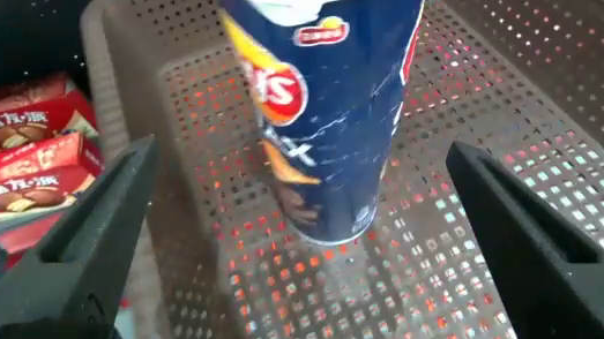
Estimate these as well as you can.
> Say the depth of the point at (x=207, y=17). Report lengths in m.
Maybe 0.364 m.
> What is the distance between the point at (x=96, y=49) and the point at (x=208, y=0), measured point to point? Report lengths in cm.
Around 12.0 cm.
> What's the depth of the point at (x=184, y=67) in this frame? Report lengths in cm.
Approximately 38.3 cm.
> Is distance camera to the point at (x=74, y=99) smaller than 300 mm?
no
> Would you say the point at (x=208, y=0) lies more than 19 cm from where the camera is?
yes
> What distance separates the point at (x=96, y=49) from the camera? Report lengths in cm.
About 28.7 cm.
